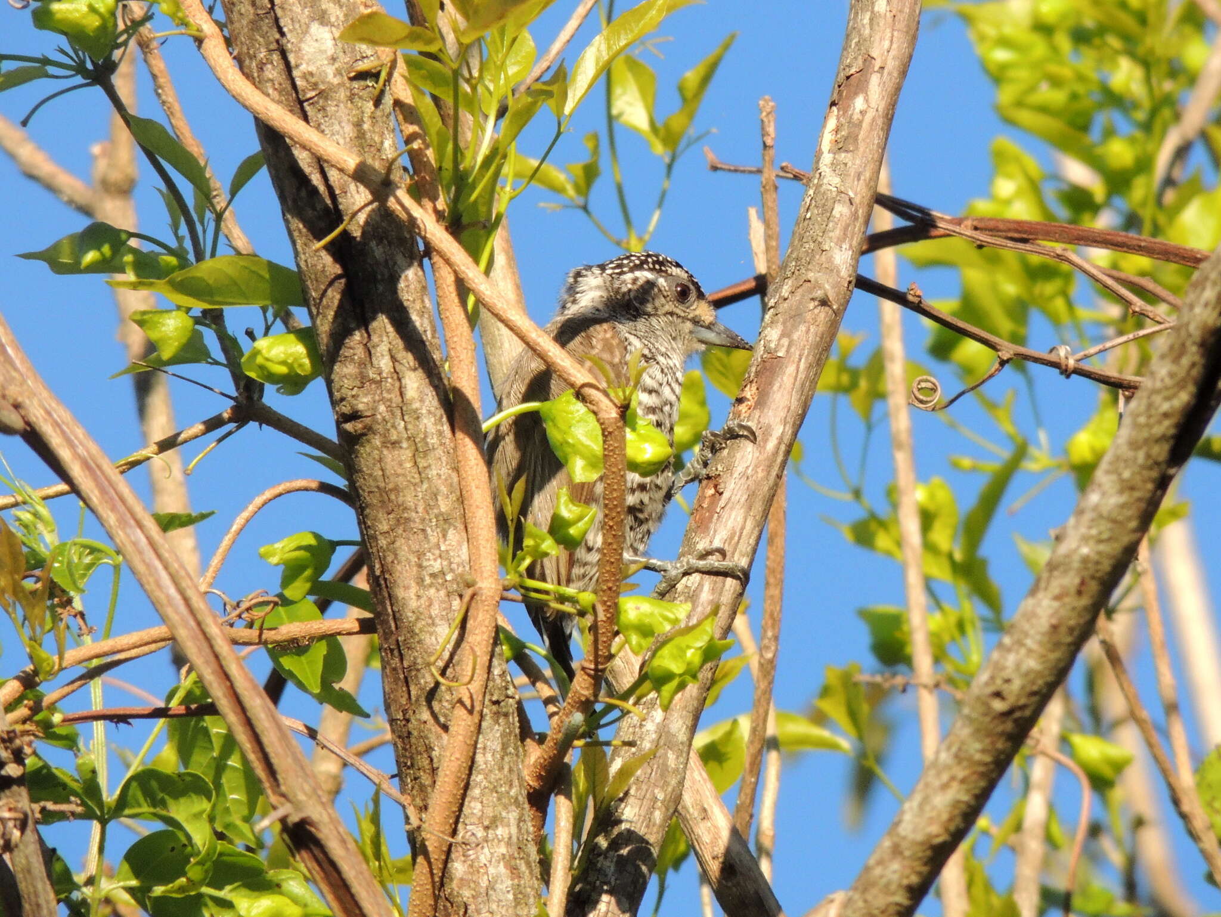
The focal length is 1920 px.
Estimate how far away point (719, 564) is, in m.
0.368
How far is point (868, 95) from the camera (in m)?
0.392
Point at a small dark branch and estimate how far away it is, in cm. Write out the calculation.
Position in the image: (990, 340)
Edge pixels: (856, 281), (1132, 391)
Apparent size = sqrt((1132 - 856)^2 + (391 - 281)^2) = 297 px
Actual size ≈ 6.2 cm
Depth = focal length * actual size / apparent size = 1920 * 6.2 / 297 = 40.1 cm
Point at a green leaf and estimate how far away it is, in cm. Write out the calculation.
Position in the image: (227, 285)
Edge pixels: (112, 285), (300, 285)
Apparent size = 300 - 112 = 188 px
Actual size ≈ 3.4 cm
Depth = focal length * actual size / apparent size = 1920 * 3.4 / 188 = 34.7 cm
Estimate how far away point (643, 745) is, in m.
0.353
